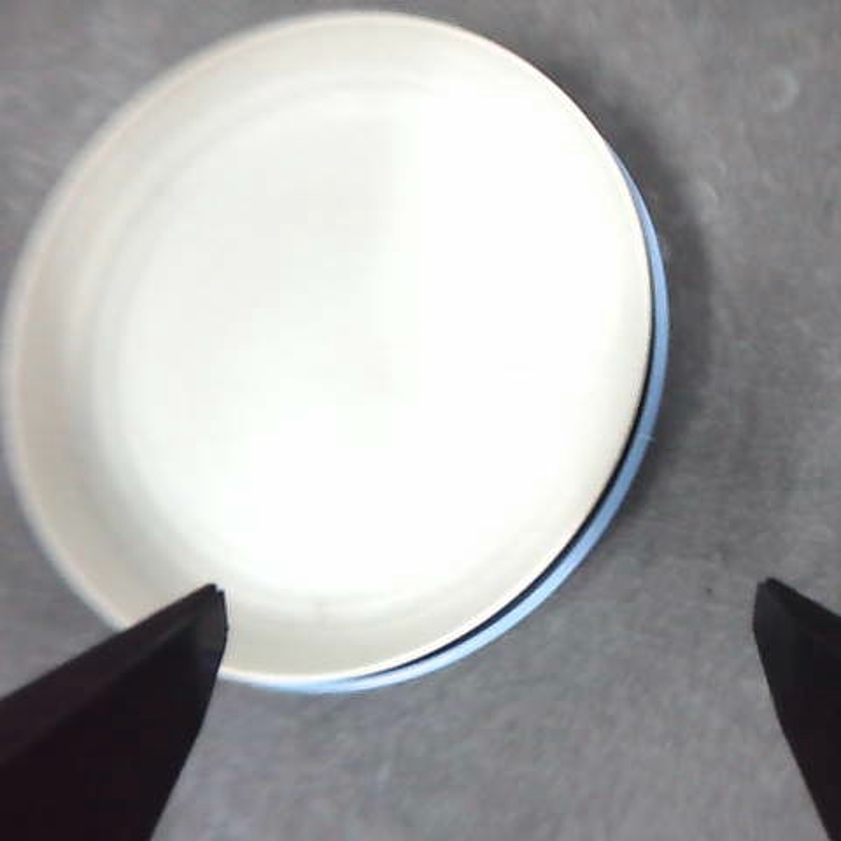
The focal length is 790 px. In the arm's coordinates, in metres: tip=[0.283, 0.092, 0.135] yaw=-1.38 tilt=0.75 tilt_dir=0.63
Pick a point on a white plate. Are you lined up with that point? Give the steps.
White plate: at (330, 316)
Going straight down, the gripper lands at: (636, 630)
Offset right in the picture ≈ -0.096 m
Offset up in the picture ≈ 0.103 m
Picture right, in the arm's axes = (cos(yaw), sin(yaw)) = (cos(-1.38), sin(-1.38)) = (0.190, -0.982)
Picture up, in the arm's axes = (-sin(yaw), cos(yaw)) = (0.982, 0.190)
Move = offset right × picture right + offset up × picture up = -0.096 × (0.190, -0.982) + 0.103 × (0.982, 0.190) = (0.083, 0.114) m
New position = tip + move = (0.283, 0.092) + (0.083, 0.114) = (0.366, 0.206) m
Length of the move = √(0.083² + 0.114²) = 0.141 m
Lined up (within 0.02 m)? 0.141 ≥ 0.02, so no
